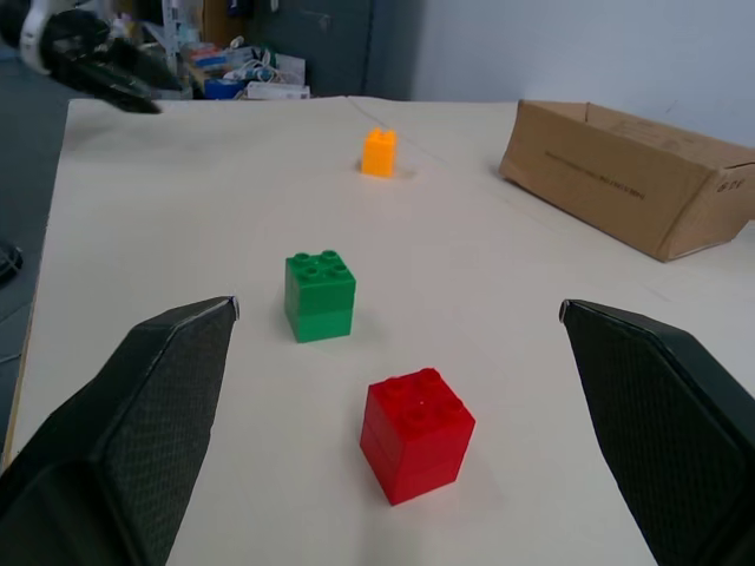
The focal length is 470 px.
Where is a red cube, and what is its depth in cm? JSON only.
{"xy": [418, 427], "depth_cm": 16.4}
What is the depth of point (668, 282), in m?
0.357
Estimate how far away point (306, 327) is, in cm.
24.4
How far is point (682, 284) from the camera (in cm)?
35.7
